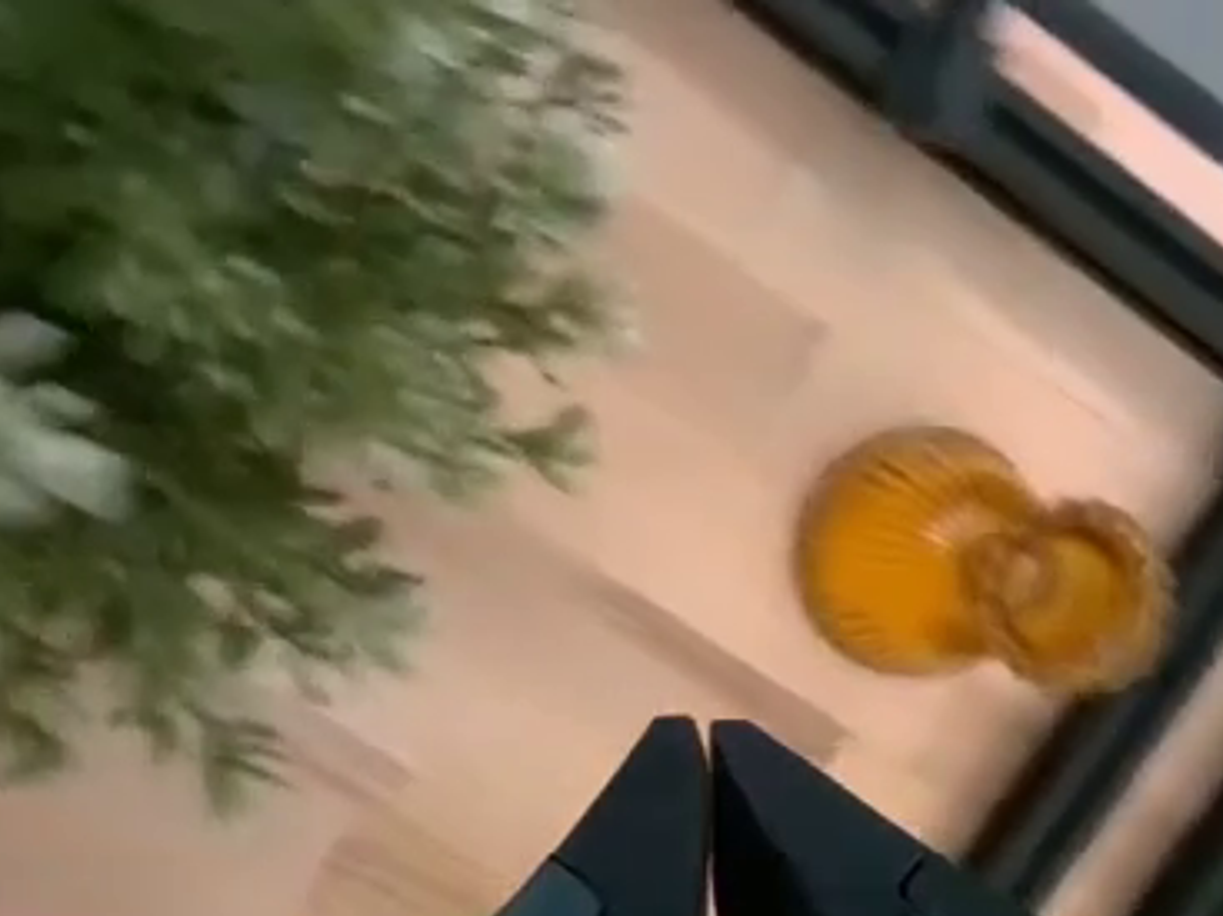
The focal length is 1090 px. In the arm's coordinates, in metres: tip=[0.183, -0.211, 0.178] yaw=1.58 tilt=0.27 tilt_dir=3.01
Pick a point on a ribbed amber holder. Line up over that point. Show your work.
Ribbed amber holder: at (1038, 561)
Going straight down, the gripper lands at: (636, 607)
Error right in the image ≈ 0.079 m
Error up in the image ≈ 0.017 m
Image right, in the arm's axes = (cos(yaw), sin(yaw)) = (cos(1.58), sin(1.58)) = (-0.009, 1.000)
Image up, in the arm's axes = (-sin(yaw), cos(yaw)) = (-1.000, -0.009)
Move = error right × image right + error up × image up = 0.079 × (-0.009, 1.000) + 0.017 × (-1.000, -0.009) = (-0.018, 0.079) m
Goal = tip + move = (0.183, -0.211) + (-0.018, 0.079) = (0.165, -0.132) m
Length of the move = √((-0.018)² + 0.079²) = 0.081 m
Lined up already (within 0.02 m)? 0.081 ≥ 0.02, so no
